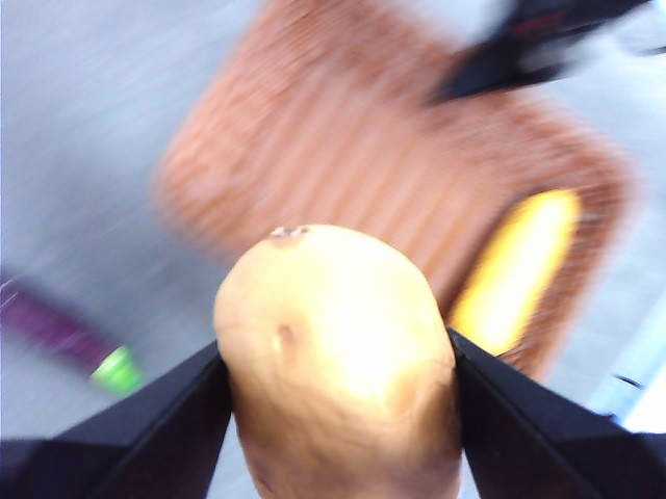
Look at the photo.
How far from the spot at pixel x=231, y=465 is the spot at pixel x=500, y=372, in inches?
12.3 in or so.
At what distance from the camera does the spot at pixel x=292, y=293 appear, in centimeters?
9.7 cm from the camera.
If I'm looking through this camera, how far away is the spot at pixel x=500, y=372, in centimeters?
The depth is 10.5 cm.
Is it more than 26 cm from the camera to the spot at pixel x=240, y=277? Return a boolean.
false
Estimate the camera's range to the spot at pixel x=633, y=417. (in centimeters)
I'd say 42.3 cm.
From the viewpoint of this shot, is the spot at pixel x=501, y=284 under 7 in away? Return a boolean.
false
